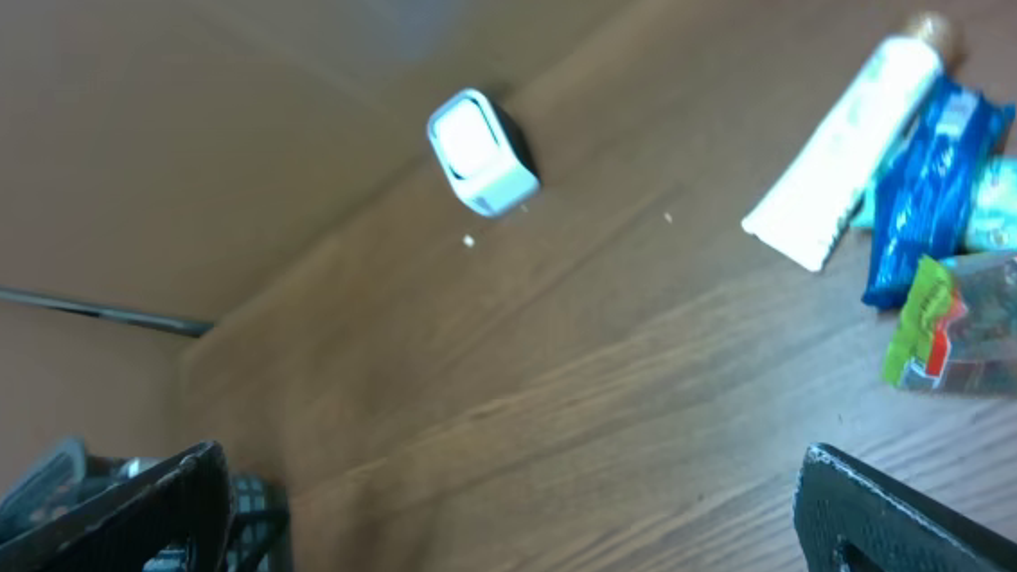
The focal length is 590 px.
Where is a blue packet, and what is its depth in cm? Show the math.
Location: (924, 191)
Opposite edges: (879, 307), (971, 90)
Span in pixels = √((971 − 879)² + (307 − 90)²) = 236 px
Physical span ≈ 17.3 cm
Depth = focal length × physical span / span in pixels = 590 × 17.3 / 236 = 43.2 cm
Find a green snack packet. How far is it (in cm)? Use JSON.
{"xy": [992, 335], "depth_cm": 36.9}
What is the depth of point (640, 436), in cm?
54.5
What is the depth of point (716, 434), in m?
0.50
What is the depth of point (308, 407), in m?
0.86
